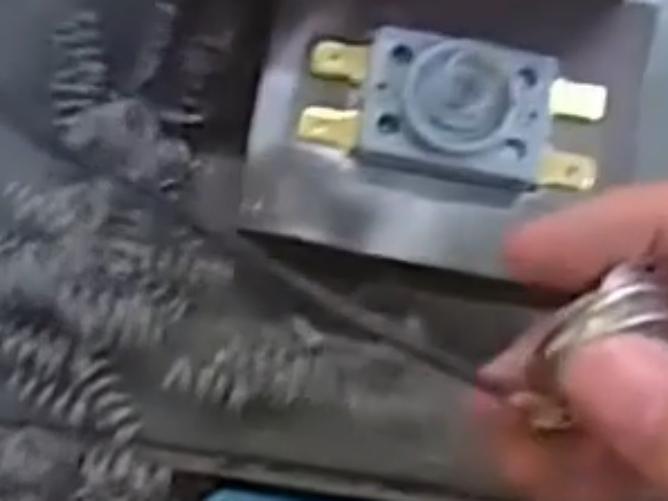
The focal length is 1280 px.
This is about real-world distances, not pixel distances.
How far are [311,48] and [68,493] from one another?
0.110 meters

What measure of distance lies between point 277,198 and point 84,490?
78mm

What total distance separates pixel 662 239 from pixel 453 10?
0.303 feet

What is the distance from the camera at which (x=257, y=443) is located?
11.00 inches

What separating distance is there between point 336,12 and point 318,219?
0.046m

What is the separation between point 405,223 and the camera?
0.875ft

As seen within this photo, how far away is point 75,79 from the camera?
28.5cm

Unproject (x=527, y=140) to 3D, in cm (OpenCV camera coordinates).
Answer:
(3.9, -2.3, 26.3)

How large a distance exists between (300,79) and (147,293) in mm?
56

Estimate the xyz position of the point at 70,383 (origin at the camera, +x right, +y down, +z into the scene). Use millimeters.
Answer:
(-56, 28, 271)

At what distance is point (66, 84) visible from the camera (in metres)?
0.283

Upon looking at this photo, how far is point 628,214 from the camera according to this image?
0.204 m

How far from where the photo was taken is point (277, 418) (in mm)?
277

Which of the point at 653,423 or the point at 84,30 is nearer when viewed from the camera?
the point at 653,423

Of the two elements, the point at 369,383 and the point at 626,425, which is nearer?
the point at 626,425

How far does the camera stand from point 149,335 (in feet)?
0.874

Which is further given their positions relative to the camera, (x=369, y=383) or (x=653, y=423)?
(x=369, y=383)

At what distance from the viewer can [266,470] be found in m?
0.288

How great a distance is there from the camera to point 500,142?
26.2cm

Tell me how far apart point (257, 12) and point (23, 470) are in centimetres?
11.2

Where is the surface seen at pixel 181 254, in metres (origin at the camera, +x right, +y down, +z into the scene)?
(-0.034, 0.001, 0.280)
